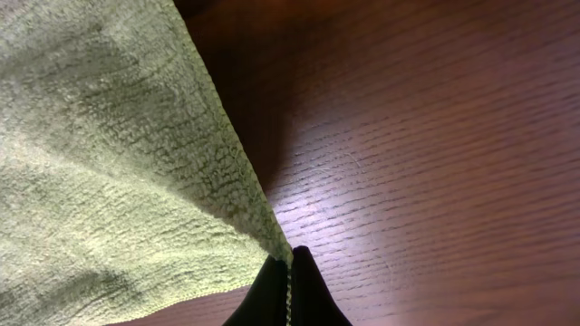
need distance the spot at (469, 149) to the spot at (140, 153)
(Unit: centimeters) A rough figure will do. Straight line: 14 centimetres.
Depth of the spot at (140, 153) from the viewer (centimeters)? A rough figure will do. It's roughly 12 centimetres from the lens.
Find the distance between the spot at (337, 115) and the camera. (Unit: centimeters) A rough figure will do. The spot at (337, 115) sits about 12 centimetres away.
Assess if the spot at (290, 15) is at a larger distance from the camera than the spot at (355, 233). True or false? False
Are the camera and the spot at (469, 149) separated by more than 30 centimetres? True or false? False
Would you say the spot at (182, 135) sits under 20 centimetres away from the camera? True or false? True
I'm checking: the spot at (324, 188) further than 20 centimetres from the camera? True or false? False
